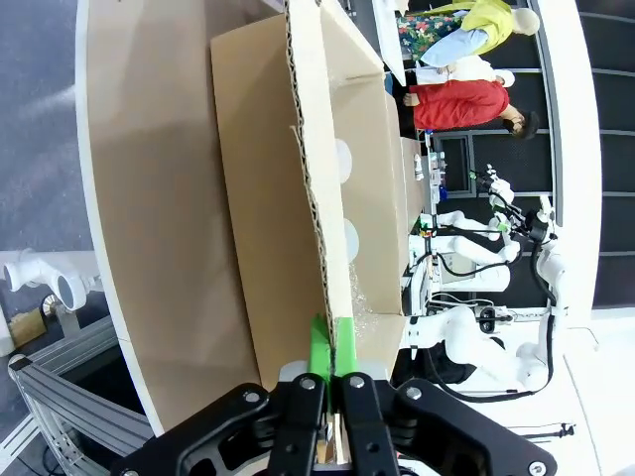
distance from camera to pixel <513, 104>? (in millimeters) 4160 millimeters or so.
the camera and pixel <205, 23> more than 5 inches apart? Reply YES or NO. YES
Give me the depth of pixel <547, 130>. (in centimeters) Approximately 404.2 centimeters.
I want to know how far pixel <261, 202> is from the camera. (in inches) Roughly 10.4 inches from the viewpoint.
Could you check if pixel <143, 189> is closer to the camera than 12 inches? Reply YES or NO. YES
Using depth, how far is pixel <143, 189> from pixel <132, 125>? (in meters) Approximately 0.042 meters.
